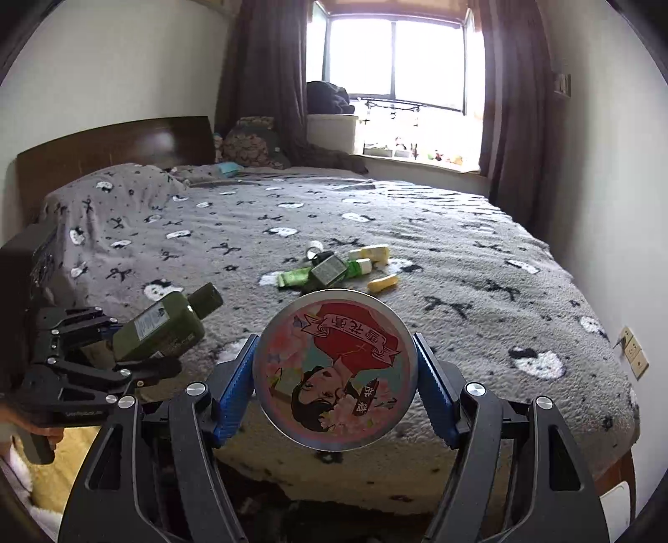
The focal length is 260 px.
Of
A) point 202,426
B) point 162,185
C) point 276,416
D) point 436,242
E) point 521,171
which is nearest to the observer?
point 202,426

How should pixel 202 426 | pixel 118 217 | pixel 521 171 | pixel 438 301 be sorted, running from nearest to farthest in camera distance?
pixel 202 426 < pixel 438 301 < pixel 118 217 < pixel 521 171

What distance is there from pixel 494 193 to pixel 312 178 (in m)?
1.23

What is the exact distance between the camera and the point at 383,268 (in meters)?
0.48

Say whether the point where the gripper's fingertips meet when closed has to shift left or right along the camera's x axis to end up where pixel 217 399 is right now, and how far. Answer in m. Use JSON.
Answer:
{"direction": "left", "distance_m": 0.039}

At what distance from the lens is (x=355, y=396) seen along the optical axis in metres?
0.09

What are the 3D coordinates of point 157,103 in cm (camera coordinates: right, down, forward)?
(-113.2, -110.1, 108.1)

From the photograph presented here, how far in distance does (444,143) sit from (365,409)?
2602 mm

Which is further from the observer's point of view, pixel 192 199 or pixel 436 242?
pixel 192 199

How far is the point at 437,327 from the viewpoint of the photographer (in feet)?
1.09

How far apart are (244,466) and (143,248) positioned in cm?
61.5

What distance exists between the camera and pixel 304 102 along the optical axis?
5.086 feet

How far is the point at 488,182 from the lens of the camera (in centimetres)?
150.0

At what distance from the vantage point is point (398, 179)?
1.70 meters

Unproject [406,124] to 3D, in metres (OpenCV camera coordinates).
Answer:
(0.672, -1.382, 2.011)

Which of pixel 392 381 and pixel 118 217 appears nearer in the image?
pixel 392 381

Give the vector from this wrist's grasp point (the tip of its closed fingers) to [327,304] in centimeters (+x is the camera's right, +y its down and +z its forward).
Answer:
(-0.3, -2.5, -2.9)

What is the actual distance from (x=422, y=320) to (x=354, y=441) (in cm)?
28.4

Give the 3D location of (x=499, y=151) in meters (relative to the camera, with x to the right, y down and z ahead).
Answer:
(1.129, -0.838, 1.334)

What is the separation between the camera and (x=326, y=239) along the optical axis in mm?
600

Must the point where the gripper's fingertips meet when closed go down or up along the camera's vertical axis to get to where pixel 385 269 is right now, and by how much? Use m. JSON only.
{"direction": "up", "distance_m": 0.047}

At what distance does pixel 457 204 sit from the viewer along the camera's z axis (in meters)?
1.02

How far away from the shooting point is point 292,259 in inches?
20.16

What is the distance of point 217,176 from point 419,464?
160.2 cm

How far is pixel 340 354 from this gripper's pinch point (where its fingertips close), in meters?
0.04

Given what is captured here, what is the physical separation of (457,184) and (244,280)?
167.5 cm

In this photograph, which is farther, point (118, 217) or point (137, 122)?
point (137, 122)
